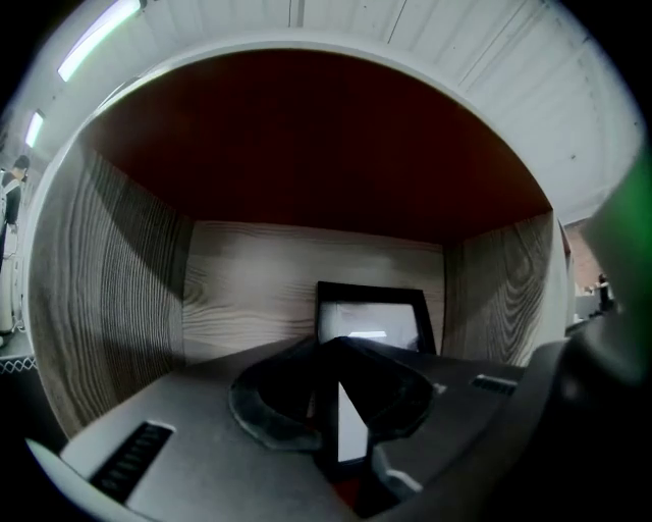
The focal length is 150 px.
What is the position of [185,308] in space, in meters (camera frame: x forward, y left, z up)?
(0.120, 0.140, -0.048)

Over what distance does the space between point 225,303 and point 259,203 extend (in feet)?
0.32

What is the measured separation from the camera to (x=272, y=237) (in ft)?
0.47

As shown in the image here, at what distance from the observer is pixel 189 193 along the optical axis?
0.09m

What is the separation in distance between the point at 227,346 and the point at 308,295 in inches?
3.69

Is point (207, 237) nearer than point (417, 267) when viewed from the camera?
Yes

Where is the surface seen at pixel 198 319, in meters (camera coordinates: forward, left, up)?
(0.121, 0.125, -0.058)

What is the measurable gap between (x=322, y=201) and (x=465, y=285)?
177 millimetres

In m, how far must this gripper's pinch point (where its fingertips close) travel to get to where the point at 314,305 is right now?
0.04

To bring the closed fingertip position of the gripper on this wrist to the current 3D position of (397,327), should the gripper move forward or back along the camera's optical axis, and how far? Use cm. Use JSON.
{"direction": "forward", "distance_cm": 2.5}

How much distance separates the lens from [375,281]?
15.2cm

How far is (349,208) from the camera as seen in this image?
0.11 metres

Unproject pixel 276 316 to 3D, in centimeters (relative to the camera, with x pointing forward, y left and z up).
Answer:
(13.4, 4.5, -5.1)

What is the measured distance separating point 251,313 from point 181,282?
0.08 m

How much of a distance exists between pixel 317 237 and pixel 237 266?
3.25 inches

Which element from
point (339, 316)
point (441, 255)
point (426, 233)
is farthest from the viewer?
point (441, 255)

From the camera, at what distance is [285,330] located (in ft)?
0.44

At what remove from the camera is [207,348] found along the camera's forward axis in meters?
0.12

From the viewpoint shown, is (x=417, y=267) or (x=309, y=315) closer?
(x=309, y=315)

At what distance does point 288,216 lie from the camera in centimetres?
13.2

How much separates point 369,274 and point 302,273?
6.7 centimetres

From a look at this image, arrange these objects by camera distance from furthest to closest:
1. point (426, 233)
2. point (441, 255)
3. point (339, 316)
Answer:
point (441, 255)
point (426, 233)
point (339, 316)

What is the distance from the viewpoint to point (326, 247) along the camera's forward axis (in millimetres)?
151

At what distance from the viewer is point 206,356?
11.6cm

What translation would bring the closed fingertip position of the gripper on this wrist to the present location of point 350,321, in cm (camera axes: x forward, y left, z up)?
(1.6, -1.4, 0.1)

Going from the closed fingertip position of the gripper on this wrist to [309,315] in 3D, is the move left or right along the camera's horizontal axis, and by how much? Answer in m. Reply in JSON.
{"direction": "left", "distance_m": 0.023}

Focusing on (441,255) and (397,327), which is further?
(441,255)
